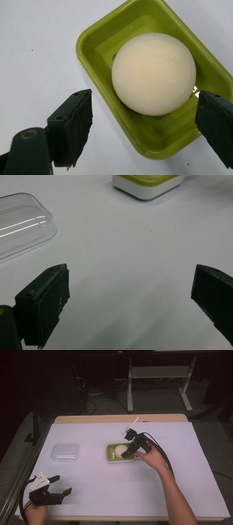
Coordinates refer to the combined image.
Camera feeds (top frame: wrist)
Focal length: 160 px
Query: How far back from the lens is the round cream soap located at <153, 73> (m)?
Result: 0.117 meters
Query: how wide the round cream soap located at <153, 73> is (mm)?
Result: 64 millimeters
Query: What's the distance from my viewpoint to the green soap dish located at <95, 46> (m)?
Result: 0.158 meters
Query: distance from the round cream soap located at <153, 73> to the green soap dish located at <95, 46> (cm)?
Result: 7.3 centimeters
